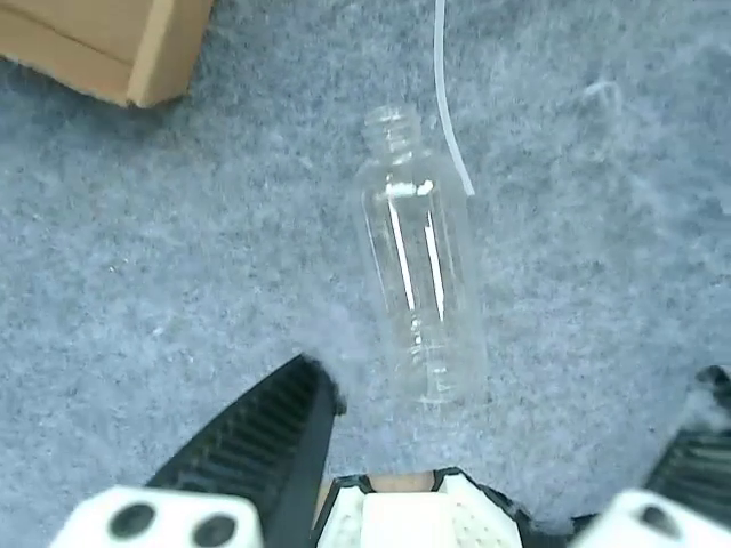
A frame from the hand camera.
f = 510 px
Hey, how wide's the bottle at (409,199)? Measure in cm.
Something like 4.2 cm.

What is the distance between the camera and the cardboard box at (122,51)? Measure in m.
The cardboard box at (122,51) sits about 0.184 m away.

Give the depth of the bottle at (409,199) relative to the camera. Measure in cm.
The bottle at (409,199) sits about 20.0 cm away.

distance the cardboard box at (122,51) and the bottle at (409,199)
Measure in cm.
Best guess: 11.6 cm.

